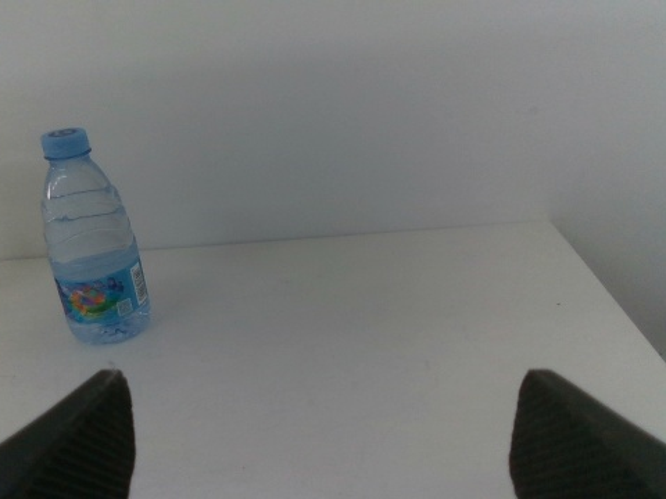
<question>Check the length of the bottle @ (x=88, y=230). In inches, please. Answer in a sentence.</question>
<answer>At full length, the bottle @ (x=88, y=230) measures close to 6.6in.</answer>
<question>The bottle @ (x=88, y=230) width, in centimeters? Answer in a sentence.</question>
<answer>The bottle @ (x=88, y=230) measures 6.3cm across.</answer>
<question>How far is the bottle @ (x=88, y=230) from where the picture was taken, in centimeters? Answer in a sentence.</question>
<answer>Seen from the camera, the bottle @ (x=88, y=230) lies at a depth of 47.2cm.</answer>
